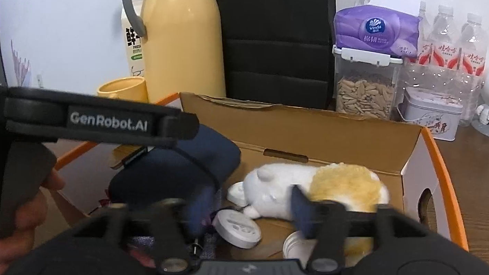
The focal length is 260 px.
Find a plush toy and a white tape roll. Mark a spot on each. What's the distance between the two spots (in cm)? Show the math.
Plush toy: pixel (319, 184), depth ~ 19.2 cm
White tape roll: pixel (238, 229), depth ~ 19.4 cm
Gap in the image plane ~ 7.3 cm
Depth gap = 19.4 - 19.2 = 0.2 cm
Total distance = sqrt(gap in the image plane**2 + depth gap**2) = sqrt(7.3**2 + 0.2**2) = 7.3 cm
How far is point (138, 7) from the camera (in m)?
0.47
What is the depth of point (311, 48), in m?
0.41
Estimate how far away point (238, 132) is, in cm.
34.6
